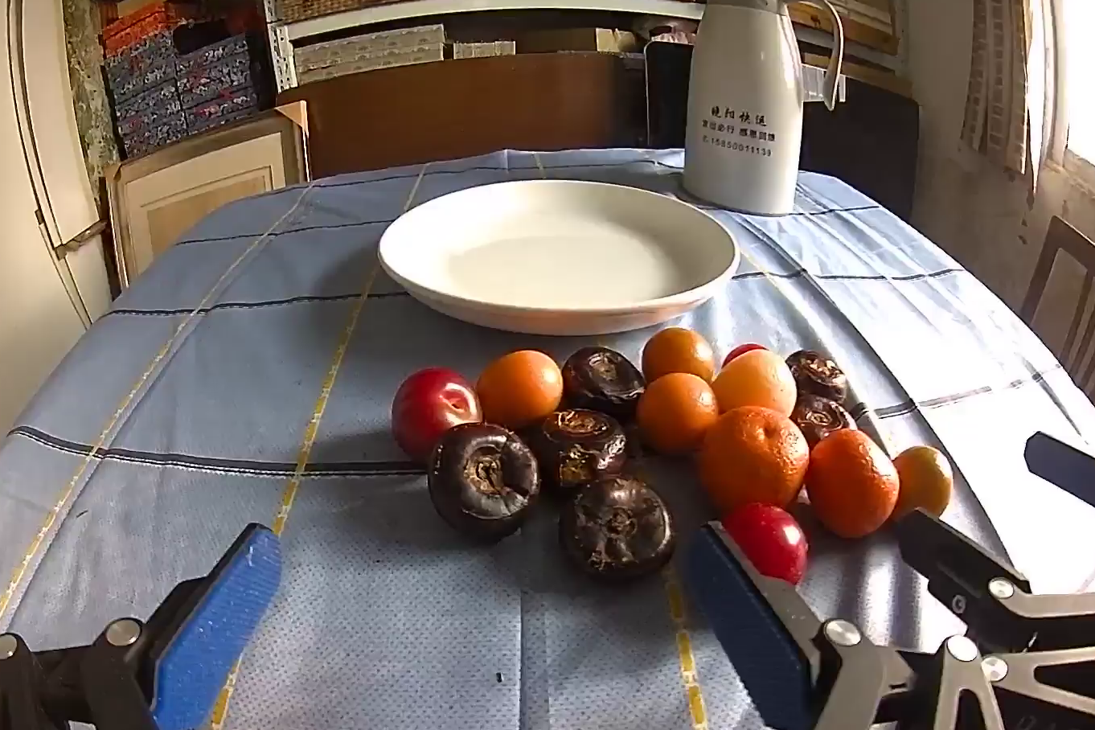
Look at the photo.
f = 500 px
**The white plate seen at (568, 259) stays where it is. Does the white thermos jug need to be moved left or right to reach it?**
Left

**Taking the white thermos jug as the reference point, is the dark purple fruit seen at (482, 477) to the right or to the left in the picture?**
Left

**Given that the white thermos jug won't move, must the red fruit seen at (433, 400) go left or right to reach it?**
Right

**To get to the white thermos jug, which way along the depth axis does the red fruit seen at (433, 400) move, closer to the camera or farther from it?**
Farther

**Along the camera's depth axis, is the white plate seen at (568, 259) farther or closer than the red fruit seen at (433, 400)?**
Farther

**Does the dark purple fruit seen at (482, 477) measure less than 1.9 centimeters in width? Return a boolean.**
False

